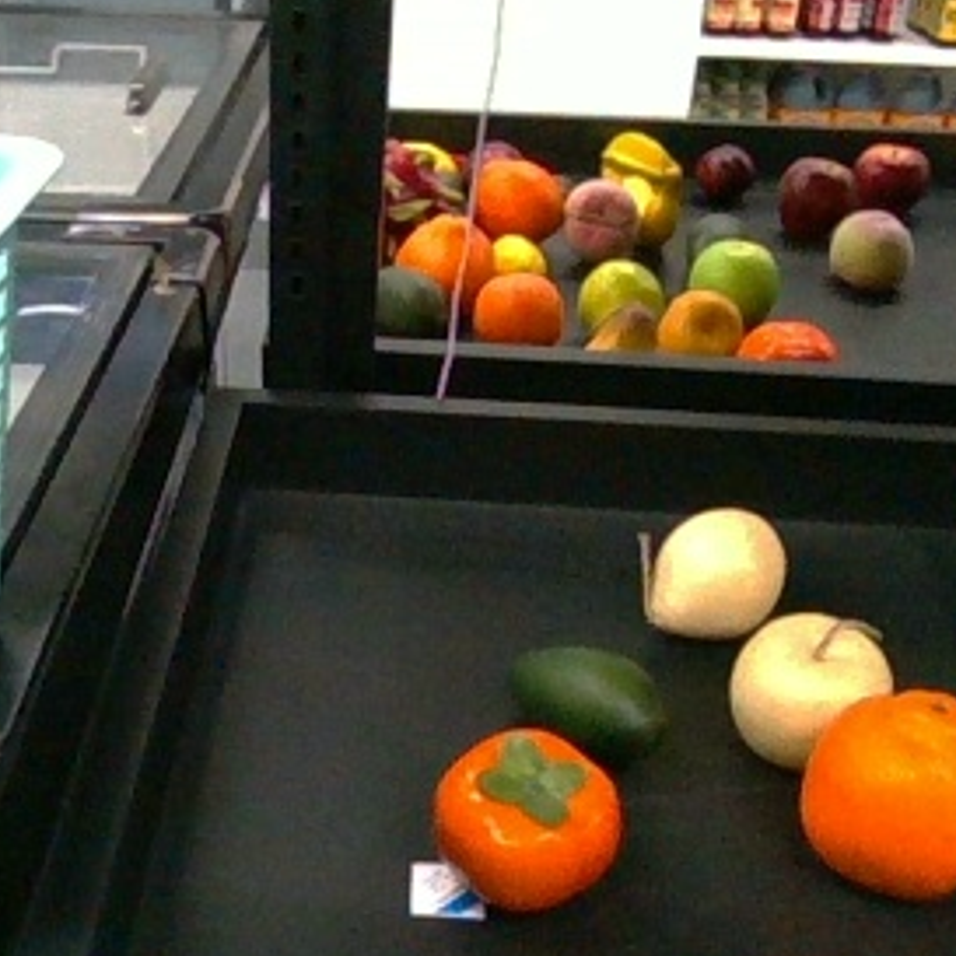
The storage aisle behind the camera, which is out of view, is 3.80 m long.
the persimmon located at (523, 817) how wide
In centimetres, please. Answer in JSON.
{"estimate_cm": 8.7}
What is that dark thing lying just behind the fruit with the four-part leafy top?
It is a smooth, dark green, oval fruit that looks like an avocado.
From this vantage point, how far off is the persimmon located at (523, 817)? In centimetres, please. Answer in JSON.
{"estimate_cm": 63.5}
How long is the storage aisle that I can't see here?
The storage aisle is 3.80 m long.
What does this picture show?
It shows assorted fruit laid out in two black display trays, with shelves of packaged goods in the background.
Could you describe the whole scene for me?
Several pieces of fruit lie in a black tray in the foreground, with a second black tray holding a colorful mix of fruit behind it. Packaged goods sit on white shelving at the top right, and dark-framed units with glass-like panels stand on the left. It looks like a grocery store or a setup made to resemble one.
